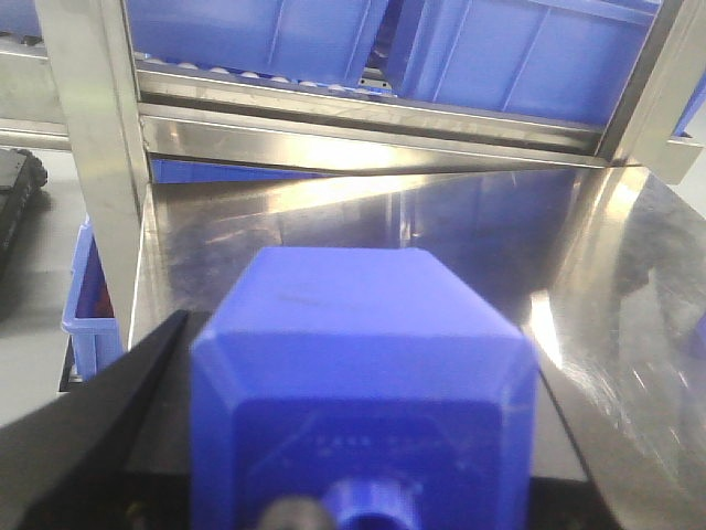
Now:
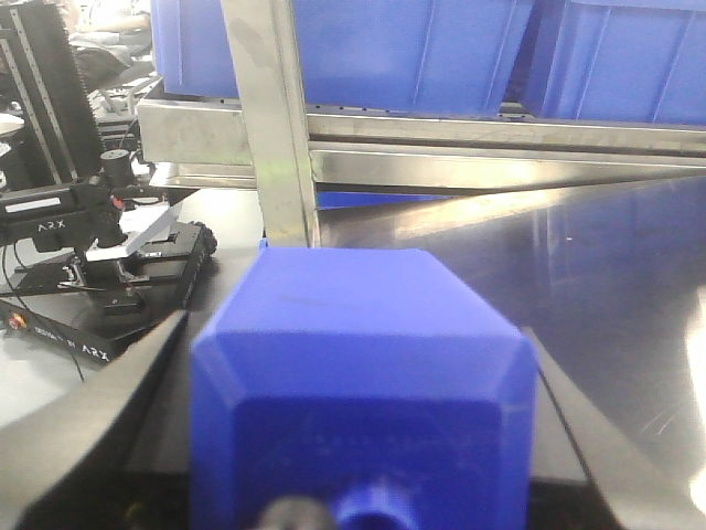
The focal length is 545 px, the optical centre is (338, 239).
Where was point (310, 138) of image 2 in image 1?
[142, 98]
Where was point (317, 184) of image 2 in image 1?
[150, 155]
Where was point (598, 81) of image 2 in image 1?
[457, 64]
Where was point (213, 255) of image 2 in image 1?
[42, 189]
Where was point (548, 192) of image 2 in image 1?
[401, 179]
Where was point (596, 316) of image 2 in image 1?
hidden
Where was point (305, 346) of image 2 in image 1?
moved
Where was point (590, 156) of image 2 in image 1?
[443, 142]
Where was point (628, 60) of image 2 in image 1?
[487, 46]
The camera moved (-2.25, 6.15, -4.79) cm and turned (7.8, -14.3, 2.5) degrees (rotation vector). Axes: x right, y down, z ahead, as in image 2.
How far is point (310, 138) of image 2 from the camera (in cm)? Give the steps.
In image 1: (142, 98)
Lens distortion: small
Without the rotation = (142, 98) rotated by (-7.8, 14.3, -2.5) degrees = (285, 186)
Parallax in y = 186 − 138 = 48 px
Pixels from centre = 186 − 239 = -53 px
Depth = (focal length × move down − pixels from centre × move ahead) ÷ parallax = (545 × 6.15 − (-53) × (-4.79)) ÷ 48 = (3351.75 − 253.87) ÷ 48 = 3097.88 ÷ 48 = 64.5 cm
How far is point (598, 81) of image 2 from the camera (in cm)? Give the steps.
In image 1: (457, 64)
Lens distortion: small
Without the rotation = (457, 64) rotated by (-7.8, 14.3, -2.5) degrees = (597, 123)
Parallax in y = 123 − 81 = 42 px
Pixels from centre = 123 − 239 = -116 px
Depth = (focal length × move down − pixels from centre × move ahead) ÷ parallax = (545 × 6.15 − (-116) × (-4.79)) ÷ 42 = (3351.75 − 555.64) ÷ 42 = 2796.11 ÷ 42 = 66.6 cm
